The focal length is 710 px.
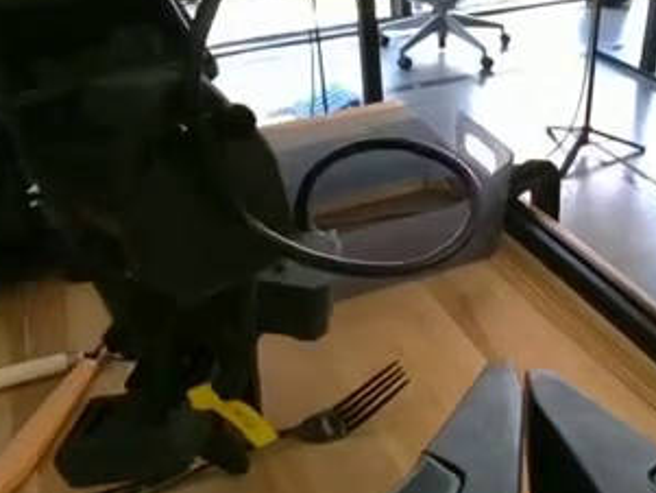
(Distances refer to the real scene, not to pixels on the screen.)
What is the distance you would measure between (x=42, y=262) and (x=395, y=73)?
2.960 metres

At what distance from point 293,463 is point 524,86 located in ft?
9.899

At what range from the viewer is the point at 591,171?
244.0cm

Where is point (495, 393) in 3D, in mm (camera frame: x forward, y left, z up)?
(89, -22, -19)

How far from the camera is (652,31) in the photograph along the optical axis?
120.84 inches

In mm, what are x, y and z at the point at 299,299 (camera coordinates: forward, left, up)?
(344, 12, -25)

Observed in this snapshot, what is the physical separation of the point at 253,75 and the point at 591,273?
10.269 feet

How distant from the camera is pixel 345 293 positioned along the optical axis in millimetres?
532

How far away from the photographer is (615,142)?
2.622 metres

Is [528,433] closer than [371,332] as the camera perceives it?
Yes

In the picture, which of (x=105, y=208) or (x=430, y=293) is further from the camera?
(x=430, y=293)

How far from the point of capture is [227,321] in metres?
0.339

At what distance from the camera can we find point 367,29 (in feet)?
8.521

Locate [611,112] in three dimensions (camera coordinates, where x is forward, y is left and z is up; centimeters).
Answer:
(286.7, -119.8, 57.4)

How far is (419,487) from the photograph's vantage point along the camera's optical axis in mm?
66

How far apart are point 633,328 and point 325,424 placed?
214 millimetres

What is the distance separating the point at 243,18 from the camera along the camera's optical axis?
370.1cm

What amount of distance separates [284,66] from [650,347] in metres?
3.261

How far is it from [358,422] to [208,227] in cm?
20.4

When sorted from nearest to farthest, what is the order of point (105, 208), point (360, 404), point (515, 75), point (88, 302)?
point (105, 208), point (360, 404), point (88, 302), point (515, 75)

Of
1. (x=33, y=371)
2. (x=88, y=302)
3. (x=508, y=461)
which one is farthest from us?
(x=88, y=302)

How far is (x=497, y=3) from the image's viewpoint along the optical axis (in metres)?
3.899

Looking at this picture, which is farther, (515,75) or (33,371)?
(515,75)
